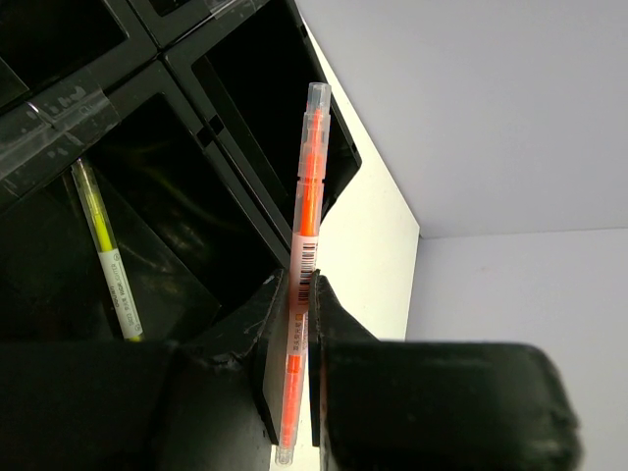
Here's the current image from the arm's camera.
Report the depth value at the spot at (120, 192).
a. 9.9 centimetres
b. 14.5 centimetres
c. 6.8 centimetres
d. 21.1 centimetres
d.
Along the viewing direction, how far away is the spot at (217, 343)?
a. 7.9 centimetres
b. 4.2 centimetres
a.
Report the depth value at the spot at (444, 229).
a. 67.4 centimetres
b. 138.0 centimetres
a.
